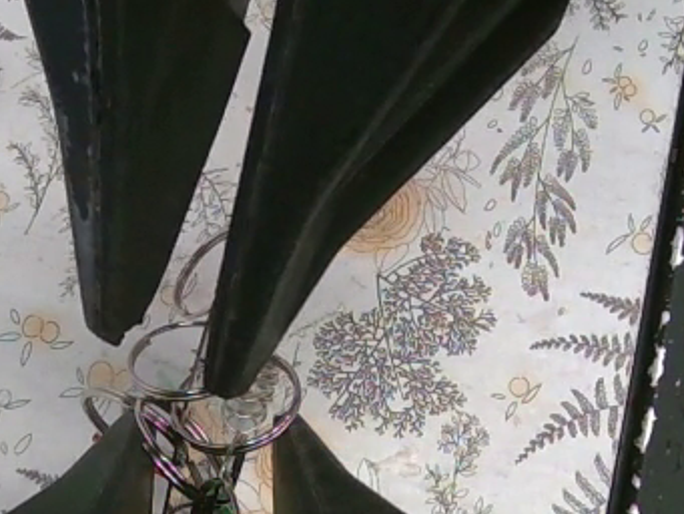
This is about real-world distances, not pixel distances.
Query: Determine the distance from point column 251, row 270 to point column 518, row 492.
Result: 22.0 cm
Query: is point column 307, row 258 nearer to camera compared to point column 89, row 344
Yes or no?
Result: Yes.
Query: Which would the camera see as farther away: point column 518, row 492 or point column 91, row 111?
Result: The farther one is point column 518, row 492.
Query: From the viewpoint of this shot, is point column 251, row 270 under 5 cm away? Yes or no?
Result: No.
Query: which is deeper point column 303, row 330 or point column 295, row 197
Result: I think point column 303, row 330.
